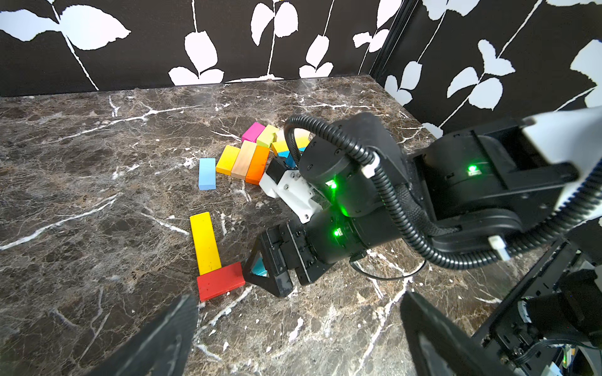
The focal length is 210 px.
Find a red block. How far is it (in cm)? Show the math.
Location: (220, 282)
Endpoints: (216, 270), (225, 293)
Size in the image = sqrt((225 - 216)^2 + (293 - 270)^2) = 25 px
Actual size ≈ 3.2 cm
Distance from the camera = focal length * actual size / size in the image = 210 * 3.2 / 25 = 26.9 cm
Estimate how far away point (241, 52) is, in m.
0.588
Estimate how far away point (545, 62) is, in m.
0.493
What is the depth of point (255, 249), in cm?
24.6
